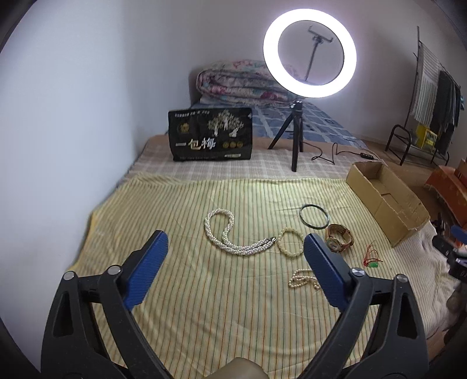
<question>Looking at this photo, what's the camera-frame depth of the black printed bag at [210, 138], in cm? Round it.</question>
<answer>approximately 49 cm</answer>
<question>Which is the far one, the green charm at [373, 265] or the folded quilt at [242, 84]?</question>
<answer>the folded quilt</answer>
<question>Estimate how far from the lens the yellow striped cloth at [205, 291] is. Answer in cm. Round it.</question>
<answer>approximately 23 cm</answer>
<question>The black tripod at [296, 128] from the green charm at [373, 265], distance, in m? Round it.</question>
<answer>approximately 0.40 m</answer>
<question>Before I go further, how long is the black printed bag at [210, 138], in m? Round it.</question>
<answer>approximately 0.24 m</answer>
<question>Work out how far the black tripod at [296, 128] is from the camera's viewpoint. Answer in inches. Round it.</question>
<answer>approximately 19 in</answer>
